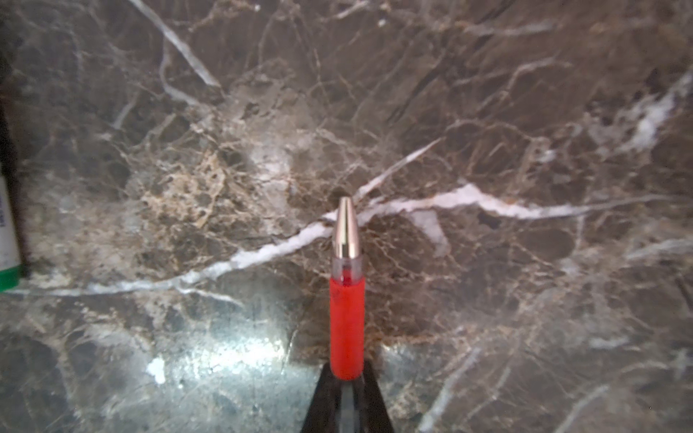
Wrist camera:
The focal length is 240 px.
the red pen seen at (347, 283) grasp width: 1.1 cm
the red pen seen at (347, 283) actual length: 5.7 cm
